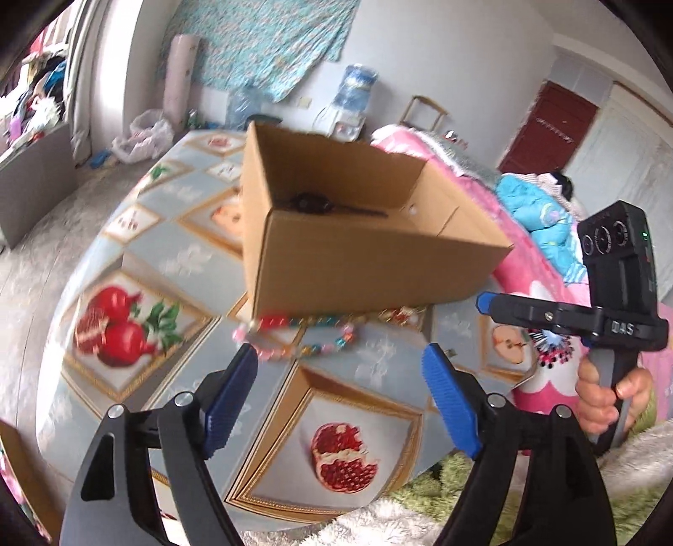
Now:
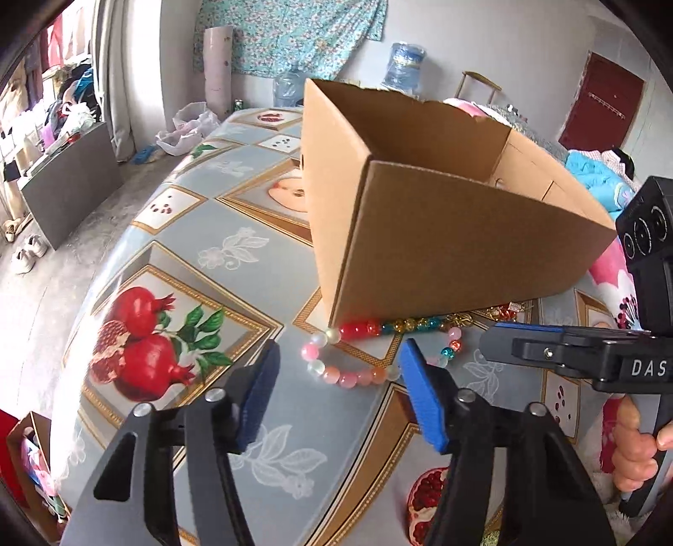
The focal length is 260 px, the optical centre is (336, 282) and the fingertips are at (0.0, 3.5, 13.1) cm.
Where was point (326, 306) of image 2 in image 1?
[250, 305]
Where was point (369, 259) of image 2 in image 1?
[276, 278]
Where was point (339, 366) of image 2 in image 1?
[258, 345]
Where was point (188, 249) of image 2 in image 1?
[151, 259]
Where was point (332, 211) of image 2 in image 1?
[252, 240]
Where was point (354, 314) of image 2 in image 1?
[271, 310]
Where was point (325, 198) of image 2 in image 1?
[250, 229]
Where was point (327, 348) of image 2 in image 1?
[250, 333]
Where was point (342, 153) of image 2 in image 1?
[258, 199]
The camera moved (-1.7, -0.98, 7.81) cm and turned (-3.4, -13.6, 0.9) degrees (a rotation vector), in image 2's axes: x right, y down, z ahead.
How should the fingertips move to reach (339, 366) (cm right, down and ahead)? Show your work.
Same point in image 1: (258, 345)
Lens distortion: small
With the camera's turn undone = (258, 345) rotated by (3.4, 13.6, -0.9) degrees = (323, 327)
Disparity in y = 327 - 366 = -39 px
Pixels from centre = 327 - 282 = 45 px
Depth = (focal length * move down - pixels from centre * move ahead) / disparity = (260 * (-0.98) - 45 * 7.81) / (-39) = (-254.8 - 351.45) / (-39) = -606.25 / (-39) = 15.5 cm
Right of the camera = (x - centre x) * depth / focal length = (339 - 336) * 15.5 / 260 = 0.2 cm
Down from the camera = (y - centre y) * depth / focal length = (366 - 282) * 15.5 / 260 = 5.0 cm
Offset = (right, down, depth) - fingertips = (0.2, 5.0, 15.5) - (0.0, 3.5, 13.1) = (0.2, 1.5, 2.4) cm
If I closed now, would that point be between the fingertips? no
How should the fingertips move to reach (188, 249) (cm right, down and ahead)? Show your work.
Same point in image 1: (151, 259)
Lens distortion: too large to triangulate
Depth by eye ≈ 20.2 cm
Right of the camera ≈ -13.1 cm
Down from the camera ≈ -3.0 cm
Offset = (right, down, depth) - fingertips = (-13.1, -3.0, 20.2) - (0.0, 3.5, 13.1) = (-13.1, -6.5, 7.1) cm
If I closed now, would that point be between the fingertips? no
